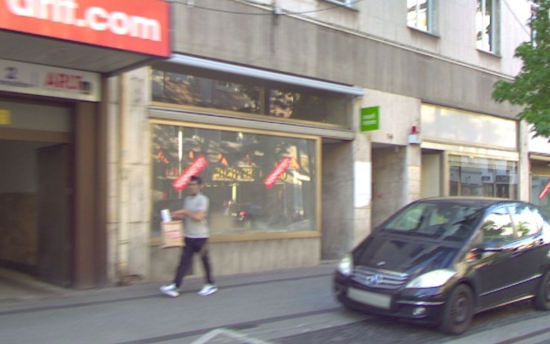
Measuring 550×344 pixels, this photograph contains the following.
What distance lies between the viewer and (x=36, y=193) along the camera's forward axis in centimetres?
1053

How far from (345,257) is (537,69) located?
704 cm

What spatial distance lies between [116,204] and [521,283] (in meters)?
6.13

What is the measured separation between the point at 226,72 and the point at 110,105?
328cm

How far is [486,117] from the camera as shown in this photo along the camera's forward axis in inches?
699

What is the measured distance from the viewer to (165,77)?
12837mm

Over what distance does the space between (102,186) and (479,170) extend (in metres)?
14.3

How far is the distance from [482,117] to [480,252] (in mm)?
10701

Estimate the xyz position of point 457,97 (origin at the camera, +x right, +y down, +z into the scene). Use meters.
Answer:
(4.81, -1.88, 16.57)

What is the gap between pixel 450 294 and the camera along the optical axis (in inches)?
284

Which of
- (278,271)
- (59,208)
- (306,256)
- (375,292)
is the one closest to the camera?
(375,292)

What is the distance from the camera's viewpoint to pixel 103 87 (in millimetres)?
9546

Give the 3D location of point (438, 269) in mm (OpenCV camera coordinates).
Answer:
(1957, 1119, 7422)

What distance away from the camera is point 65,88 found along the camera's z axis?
360 inches

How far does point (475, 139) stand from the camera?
17220 millimetres

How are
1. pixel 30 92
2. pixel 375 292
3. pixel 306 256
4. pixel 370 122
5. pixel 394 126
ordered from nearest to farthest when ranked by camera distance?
1. pixel 375 292
2. pixel 30 92
3. pixel 306 256
4. pixel 370 122
5. pixel 394 126

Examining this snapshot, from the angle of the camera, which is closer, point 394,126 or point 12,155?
point 12,155

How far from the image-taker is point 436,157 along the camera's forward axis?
16.6 metres

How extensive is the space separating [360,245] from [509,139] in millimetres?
12082

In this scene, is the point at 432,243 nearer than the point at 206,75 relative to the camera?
Yes

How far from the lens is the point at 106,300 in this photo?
27.3ft

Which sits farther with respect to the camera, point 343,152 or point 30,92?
point 343,152

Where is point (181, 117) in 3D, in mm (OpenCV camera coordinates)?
(-1625, -894, 10674)
